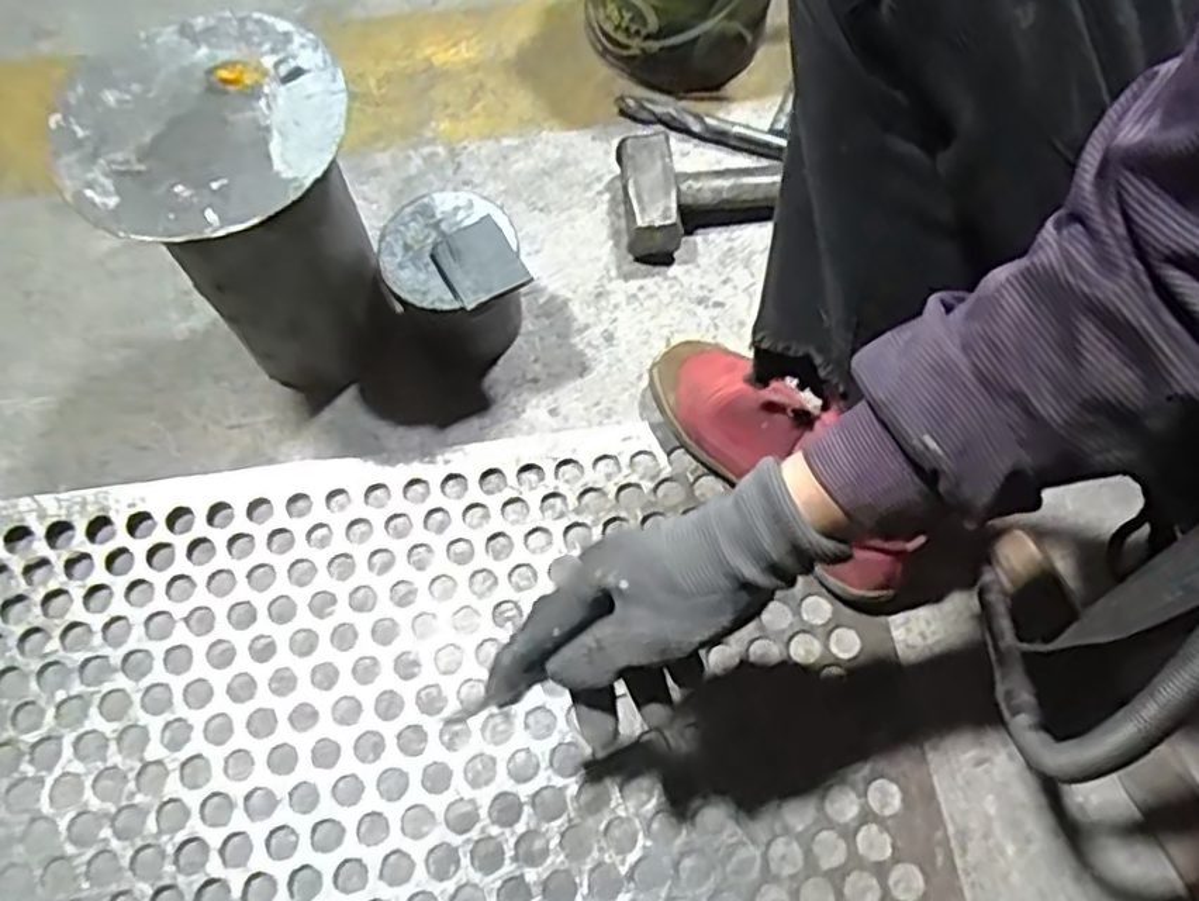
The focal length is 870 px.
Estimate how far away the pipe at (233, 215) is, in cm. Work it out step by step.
Edges: (276, 15), (276, 381)
True size ≈ 23.3 cm
Apparent size = 381 - 15 = 366 px
Distance from the camera = focal length * true size / apparent size = 870 * 23.3 / 366 = 55.4 cm
